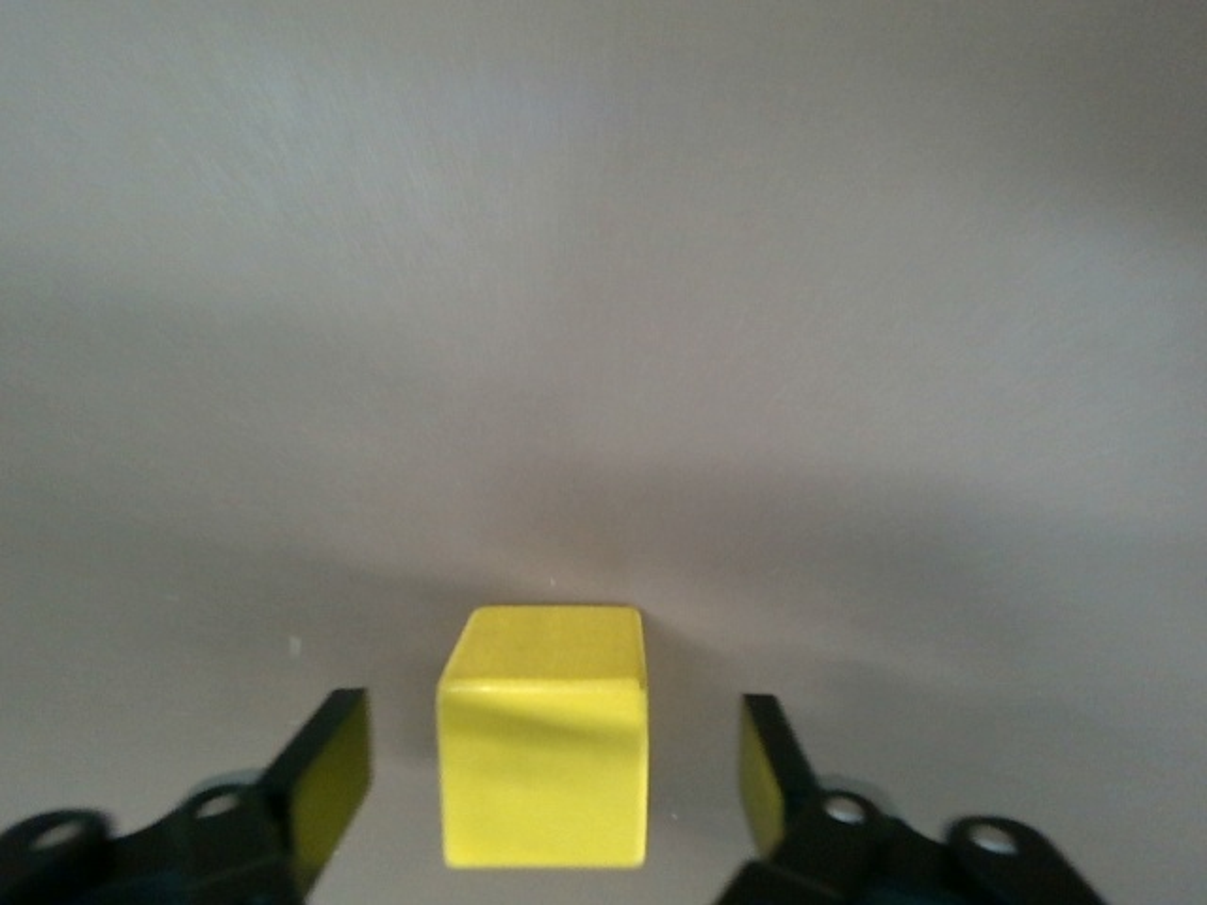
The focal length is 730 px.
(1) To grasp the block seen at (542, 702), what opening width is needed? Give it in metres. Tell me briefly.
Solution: To fit around the block seen at (542, 702), the fingers should spread 0.049 m.
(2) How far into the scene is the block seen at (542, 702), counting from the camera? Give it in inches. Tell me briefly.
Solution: The block seen at (542, 702) has a depth from the camera of 6.6 in.
